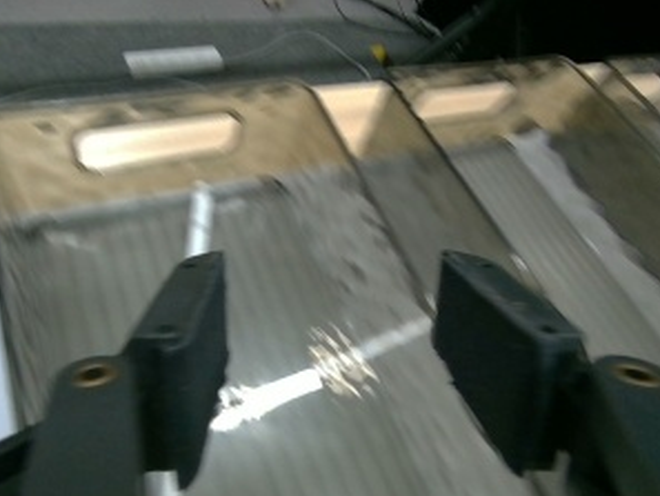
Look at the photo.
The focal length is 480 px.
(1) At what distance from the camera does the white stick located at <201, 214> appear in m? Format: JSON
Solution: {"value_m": 0.275}
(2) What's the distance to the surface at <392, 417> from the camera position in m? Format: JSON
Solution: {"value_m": 0.243}
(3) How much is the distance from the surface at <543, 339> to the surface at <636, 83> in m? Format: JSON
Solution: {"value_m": 0.425}
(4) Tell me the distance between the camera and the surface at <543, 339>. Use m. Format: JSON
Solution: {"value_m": 0.070}
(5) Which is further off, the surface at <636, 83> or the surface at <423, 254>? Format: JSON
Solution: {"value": "surface at <636, 83>"}
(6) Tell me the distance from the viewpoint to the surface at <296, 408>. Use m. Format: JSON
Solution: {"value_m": 0.232}
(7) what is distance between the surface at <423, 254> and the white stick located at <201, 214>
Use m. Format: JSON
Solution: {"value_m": 0.130}
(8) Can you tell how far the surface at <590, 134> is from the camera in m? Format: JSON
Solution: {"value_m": 0.347}
